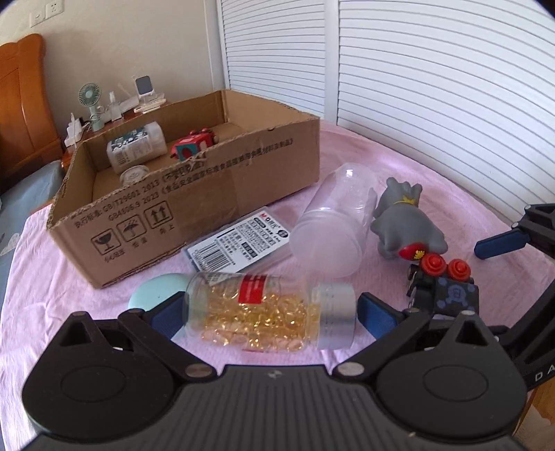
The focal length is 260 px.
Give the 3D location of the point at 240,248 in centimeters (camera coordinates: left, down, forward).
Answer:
(2.7, 1.2, 20.1)

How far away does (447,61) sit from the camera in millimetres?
311

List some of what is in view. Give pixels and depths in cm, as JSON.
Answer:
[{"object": "capsule bottle", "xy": [267, 312], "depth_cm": 12.5}]

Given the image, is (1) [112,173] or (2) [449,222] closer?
(2) [449,222]

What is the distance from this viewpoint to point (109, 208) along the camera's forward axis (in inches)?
6.14

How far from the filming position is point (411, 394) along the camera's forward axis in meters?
0.046

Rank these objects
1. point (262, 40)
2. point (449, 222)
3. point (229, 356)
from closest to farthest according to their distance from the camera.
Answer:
point (229, 356) → point (449, 222) → point (262, 40)

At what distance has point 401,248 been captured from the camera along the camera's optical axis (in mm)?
164

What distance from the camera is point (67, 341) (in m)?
0.063

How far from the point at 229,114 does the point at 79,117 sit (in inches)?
35.63

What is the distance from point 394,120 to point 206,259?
20.18 inches

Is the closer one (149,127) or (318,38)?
(149,127)

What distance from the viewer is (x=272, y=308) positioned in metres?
0.125

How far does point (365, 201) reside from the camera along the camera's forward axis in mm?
192

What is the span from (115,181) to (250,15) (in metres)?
0.881

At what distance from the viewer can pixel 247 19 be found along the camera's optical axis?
75.9cm

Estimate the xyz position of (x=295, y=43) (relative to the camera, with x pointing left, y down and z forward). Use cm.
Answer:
(-6.4, -58.8, 64.2)

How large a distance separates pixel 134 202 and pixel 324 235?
0.443ft
